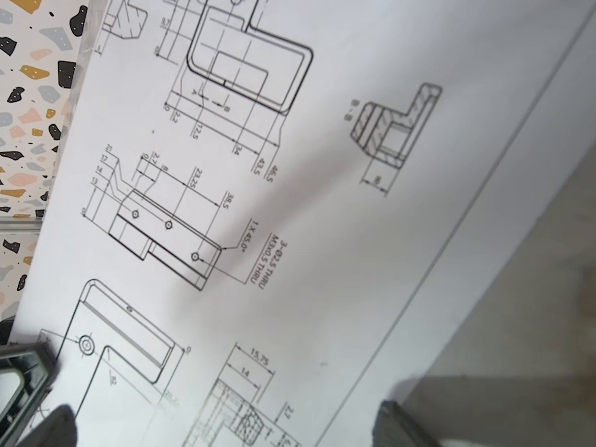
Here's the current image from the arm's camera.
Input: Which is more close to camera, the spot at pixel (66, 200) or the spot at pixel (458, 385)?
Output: spot at pixel (458, 385)
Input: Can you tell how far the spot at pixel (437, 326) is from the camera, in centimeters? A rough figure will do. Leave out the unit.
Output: 9
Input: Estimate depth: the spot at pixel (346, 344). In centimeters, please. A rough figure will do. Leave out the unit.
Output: 11
